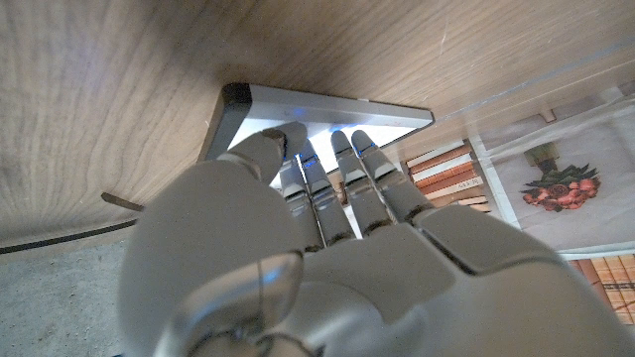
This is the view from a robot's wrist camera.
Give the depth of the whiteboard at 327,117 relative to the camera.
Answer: 5.7 in
